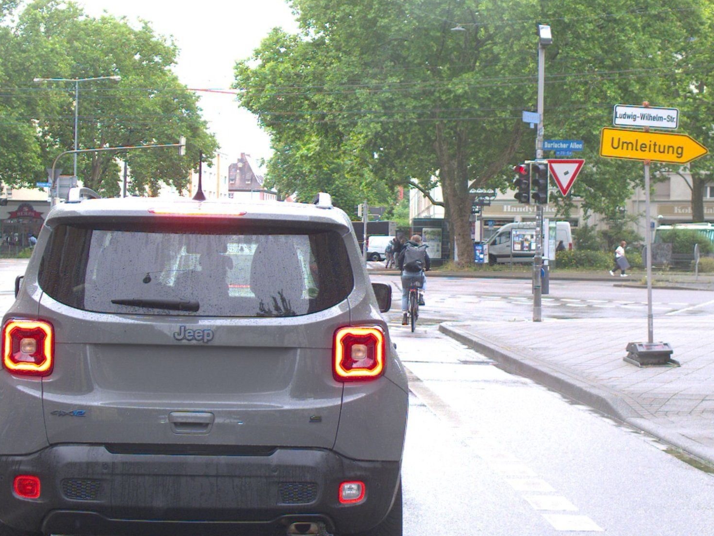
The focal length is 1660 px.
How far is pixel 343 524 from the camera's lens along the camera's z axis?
645cm

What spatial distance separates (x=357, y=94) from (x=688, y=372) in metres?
56.9

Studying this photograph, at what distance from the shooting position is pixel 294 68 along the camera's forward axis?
7638 cm

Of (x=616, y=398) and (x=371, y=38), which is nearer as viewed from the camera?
(x=616, y=398)

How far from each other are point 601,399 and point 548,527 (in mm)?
7263

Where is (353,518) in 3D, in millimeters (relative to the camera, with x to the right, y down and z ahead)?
(-12, 974, 6493)

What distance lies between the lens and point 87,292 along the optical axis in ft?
21.2

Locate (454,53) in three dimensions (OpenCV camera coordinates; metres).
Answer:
(4.67, -10.20, 79.68)

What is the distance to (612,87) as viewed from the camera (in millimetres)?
72307

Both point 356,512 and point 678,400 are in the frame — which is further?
point 678,400

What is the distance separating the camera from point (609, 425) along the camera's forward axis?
14.3 m

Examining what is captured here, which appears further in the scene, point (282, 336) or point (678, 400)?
point (678, 400)

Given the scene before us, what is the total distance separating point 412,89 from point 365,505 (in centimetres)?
6799

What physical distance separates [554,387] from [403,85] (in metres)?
55.5

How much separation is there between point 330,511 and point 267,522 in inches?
9.8

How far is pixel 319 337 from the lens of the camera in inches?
256

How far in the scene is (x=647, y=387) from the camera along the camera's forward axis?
648 inches

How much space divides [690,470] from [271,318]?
18.7 feet

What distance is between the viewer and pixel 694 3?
7640cm

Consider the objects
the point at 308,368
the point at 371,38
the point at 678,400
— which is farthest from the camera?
the point at 371,38

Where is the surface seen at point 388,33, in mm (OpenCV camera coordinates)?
(1439, -10603, 75339)

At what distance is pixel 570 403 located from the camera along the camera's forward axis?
16238 millimetres

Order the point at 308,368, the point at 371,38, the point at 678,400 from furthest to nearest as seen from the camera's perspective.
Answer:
the point at 371,38
the point at 678,400
the point at 308,368
